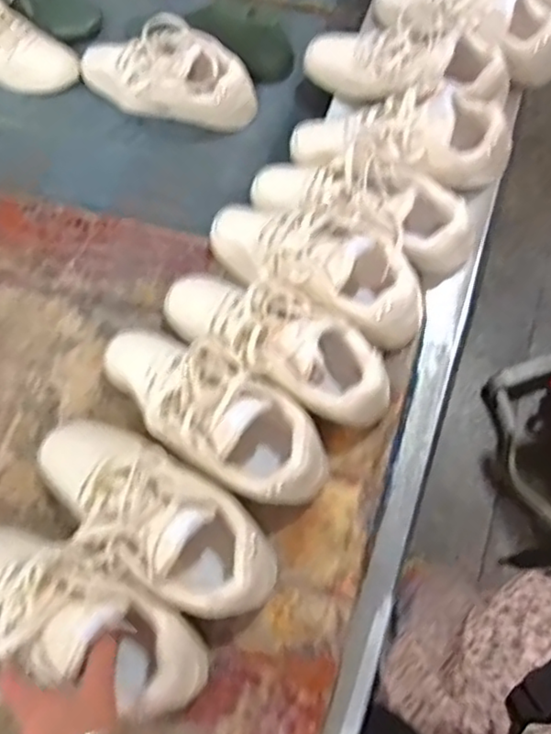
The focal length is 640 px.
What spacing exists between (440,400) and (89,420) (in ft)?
1.24

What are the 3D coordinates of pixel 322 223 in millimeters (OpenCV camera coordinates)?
(49, -153, 663)

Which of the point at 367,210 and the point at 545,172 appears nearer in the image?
the point at 367,210

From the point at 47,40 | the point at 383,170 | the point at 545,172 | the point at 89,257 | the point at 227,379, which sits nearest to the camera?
the point at 227,379

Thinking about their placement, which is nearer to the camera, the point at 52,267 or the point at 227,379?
the point at 227,379

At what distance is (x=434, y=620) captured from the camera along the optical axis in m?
0.62

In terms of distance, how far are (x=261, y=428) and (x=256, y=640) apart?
0.633ft

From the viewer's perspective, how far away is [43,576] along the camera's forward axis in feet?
1.96

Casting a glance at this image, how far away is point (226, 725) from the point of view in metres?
0.64

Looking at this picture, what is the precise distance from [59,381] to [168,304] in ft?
0.49

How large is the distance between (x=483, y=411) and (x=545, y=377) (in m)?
0.16

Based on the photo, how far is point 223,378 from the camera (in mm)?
631

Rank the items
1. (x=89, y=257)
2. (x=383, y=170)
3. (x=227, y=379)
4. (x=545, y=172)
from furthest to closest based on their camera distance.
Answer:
(x=545, y=172)
(x=89, y=257)
(x=383, y=170)
(x=227, y=379)

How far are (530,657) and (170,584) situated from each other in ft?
1.02

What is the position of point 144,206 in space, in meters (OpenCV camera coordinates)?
(-0.172, -0.214, 0.841)

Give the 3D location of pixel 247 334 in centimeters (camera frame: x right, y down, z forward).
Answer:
(-2.7, -3.4, 63.3)

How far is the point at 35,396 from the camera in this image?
741 millimetres

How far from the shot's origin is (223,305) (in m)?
0.68

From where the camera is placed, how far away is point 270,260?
2.221 ft

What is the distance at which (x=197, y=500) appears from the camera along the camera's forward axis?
60.2 centimetres

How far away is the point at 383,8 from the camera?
85.5 cm

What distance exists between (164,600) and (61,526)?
15.2 cm

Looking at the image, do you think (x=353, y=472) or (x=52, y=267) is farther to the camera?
(x=52, y=267)
